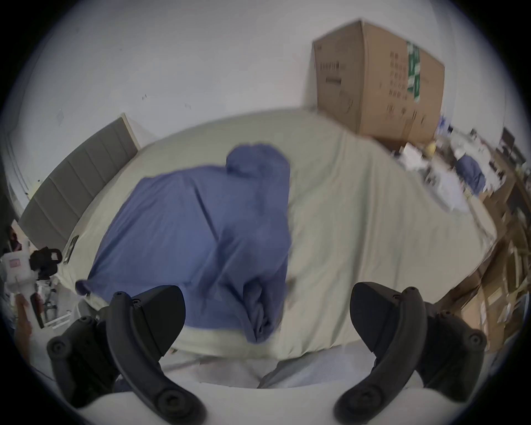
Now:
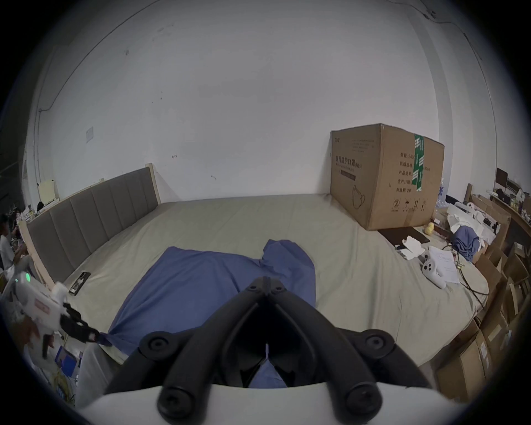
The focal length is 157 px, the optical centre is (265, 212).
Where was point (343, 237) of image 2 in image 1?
[329, 139]
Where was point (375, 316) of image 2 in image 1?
[369, 224]
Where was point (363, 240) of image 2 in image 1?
[353, 142]
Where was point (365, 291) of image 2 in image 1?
[354, 191]
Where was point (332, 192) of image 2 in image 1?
[320, 104]
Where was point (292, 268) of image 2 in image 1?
[260, 166]
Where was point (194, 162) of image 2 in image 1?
[165, 96]
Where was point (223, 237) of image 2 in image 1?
[194, 155]
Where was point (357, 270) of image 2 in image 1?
[344, 169]
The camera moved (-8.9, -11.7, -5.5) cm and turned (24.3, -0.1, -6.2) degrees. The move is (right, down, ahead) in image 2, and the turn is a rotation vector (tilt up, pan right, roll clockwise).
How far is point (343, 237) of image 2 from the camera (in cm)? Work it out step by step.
Match in image 1: (329, 139)
Lens distortion: too large to triangulate
Depth by eye ≈ 62.1 cm
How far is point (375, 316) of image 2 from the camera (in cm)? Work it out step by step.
Match in image 1: (369, 224)
Lens distortion: too large to triangulate
Depth by eye ≈ 27.2 cm
